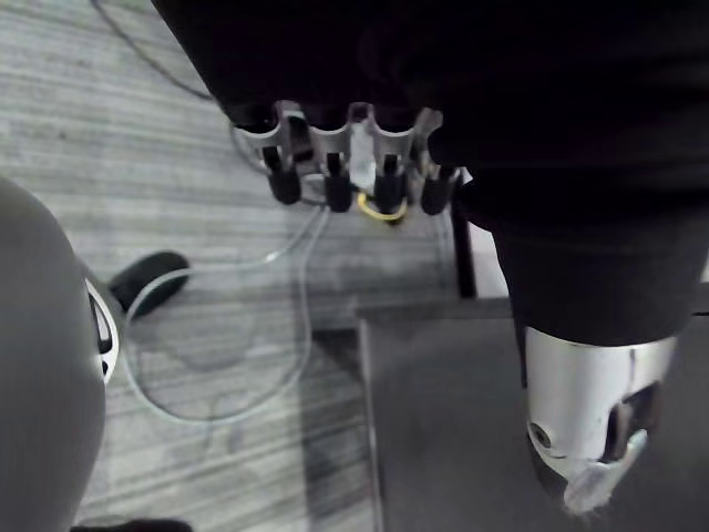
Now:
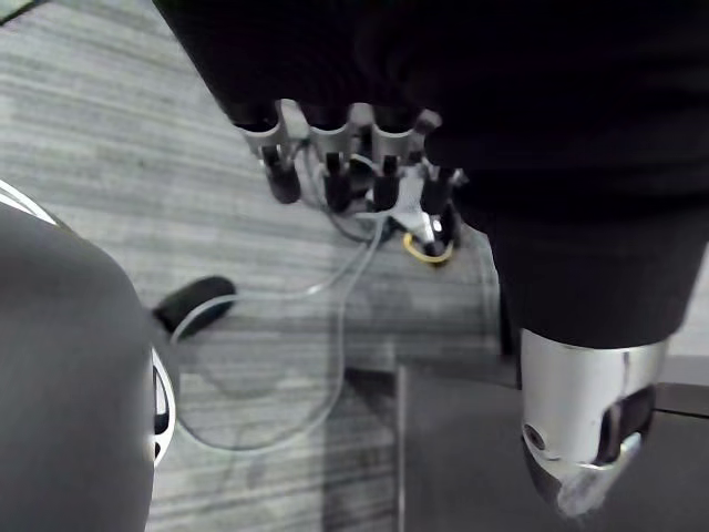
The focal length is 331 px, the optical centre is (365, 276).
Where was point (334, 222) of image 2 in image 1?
hidden
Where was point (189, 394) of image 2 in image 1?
[155, 371]
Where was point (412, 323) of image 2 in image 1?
[374, 281]
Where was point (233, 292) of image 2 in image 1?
[186, 266]
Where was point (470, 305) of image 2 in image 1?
[427, 260]
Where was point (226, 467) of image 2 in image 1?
[204, 437]
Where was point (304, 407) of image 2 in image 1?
[275, 372]
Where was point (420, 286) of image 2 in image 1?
[378, 245]
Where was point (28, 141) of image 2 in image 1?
out of view
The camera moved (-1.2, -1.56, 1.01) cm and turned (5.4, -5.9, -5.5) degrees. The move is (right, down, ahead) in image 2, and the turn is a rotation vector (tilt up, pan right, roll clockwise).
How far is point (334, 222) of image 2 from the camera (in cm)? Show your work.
In image 1: hidden, so can't triangulate
Depth by eye ≈ 67.1 cm
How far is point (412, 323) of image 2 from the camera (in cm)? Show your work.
In image 1: (374, 281)
Lens distortion: small
With the camera's turn undone = (374, 281) rotated by (-5.4, 5.9, 5.5) degrees = (406, 315)
Shift in y = 315 − 323 = -8 px, too small to triangulate
Depth by eye ≈ 71.8 cm
